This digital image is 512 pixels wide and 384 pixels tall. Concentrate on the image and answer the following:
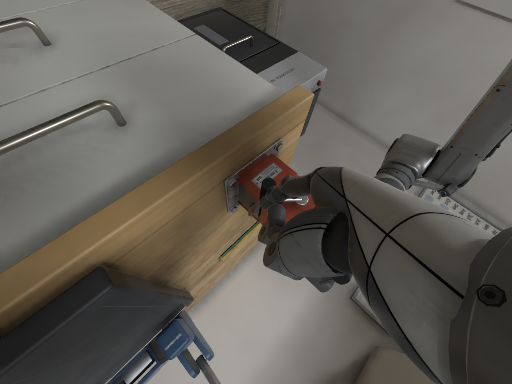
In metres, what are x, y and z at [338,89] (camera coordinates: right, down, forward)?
(0.470, -0.584, 1.181)

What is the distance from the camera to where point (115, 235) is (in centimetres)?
18.3

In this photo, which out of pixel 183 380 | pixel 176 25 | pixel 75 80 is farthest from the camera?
pixel 183 380

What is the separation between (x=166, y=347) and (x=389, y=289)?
431 mm

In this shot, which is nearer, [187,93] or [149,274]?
[149,274]

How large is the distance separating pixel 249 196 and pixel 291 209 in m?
0.061

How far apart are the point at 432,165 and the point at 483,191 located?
93.6cm

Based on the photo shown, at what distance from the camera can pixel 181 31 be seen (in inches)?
15.59

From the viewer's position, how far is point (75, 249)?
0.171 m

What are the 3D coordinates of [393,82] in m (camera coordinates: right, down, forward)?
(0.645, -0.513, 0.972)

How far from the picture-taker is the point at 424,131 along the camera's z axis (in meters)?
1.002

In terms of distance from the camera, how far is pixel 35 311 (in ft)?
0.567

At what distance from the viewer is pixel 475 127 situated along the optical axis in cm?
31.8

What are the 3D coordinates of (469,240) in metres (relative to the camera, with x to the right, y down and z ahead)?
(0.052, 0.012, 0.051)

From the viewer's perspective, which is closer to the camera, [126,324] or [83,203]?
[83,203]

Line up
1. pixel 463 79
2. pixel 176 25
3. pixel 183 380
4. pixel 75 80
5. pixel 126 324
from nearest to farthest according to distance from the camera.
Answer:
pixel 126 324 → pixel 75 80 → pixel 176 25 → pixel 183 380 → pixel 463 79

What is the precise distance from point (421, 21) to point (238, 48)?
704mm

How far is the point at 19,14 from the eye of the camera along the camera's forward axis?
0.387 m

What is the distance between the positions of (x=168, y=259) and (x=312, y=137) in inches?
42.28

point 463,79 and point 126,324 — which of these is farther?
point 463,79

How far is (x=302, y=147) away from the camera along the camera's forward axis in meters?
1.144

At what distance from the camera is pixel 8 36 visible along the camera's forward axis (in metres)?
0.350

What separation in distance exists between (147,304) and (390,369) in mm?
717
